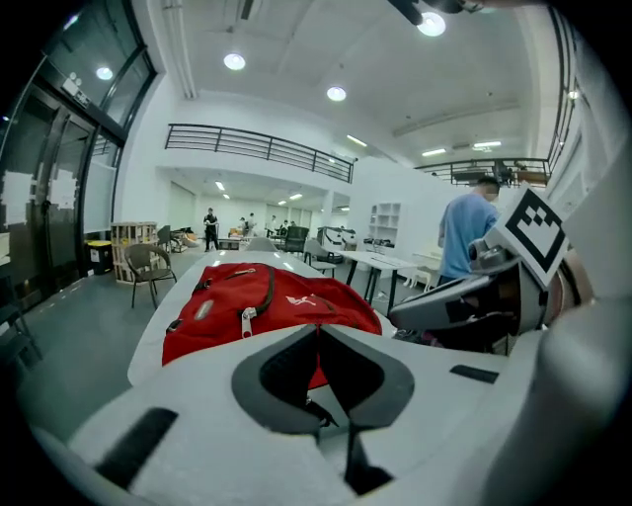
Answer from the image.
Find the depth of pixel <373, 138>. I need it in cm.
Close to 446.1 cm.
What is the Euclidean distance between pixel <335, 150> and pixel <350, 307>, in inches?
Looks like 216.3 in.
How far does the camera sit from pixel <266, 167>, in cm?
About 363.5 cm.
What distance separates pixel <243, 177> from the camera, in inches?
Pixel <243, 177> sits about 144.6 in away.
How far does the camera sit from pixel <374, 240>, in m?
Its depth is about 3.601 m.
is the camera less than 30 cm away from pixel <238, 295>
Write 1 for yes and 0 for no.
1
